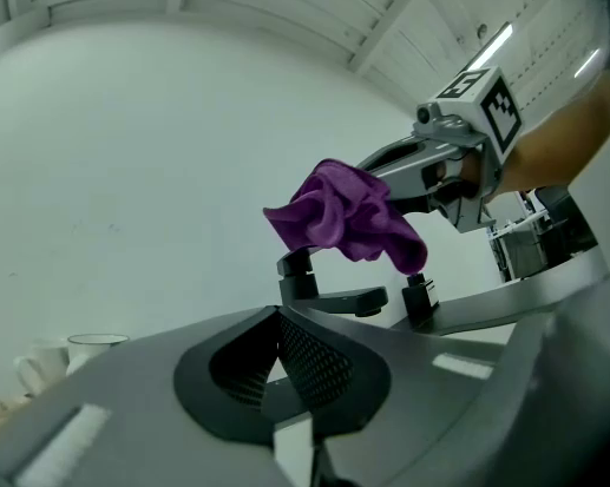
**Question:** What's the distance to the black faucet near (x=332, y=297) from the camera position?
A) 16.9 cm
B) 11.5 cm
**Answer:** A

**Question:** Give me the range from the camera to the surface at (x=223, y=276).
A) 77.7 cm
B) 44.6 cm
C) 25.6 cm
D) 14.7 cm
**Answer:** C

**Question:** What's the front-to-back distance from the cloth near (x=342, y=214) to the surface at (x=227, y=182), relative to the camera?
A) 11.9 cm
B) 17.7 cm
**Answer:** B

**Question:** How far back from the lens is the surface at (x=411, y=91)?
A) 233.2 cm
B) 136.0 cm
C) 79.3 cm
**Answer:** A

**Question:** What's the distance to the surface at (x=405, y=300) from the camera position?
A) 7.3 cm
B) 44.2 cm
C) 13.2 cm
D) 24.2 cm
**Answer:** B

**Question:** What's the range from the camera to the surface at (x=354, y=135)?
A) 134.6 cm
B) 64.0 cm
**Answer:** B

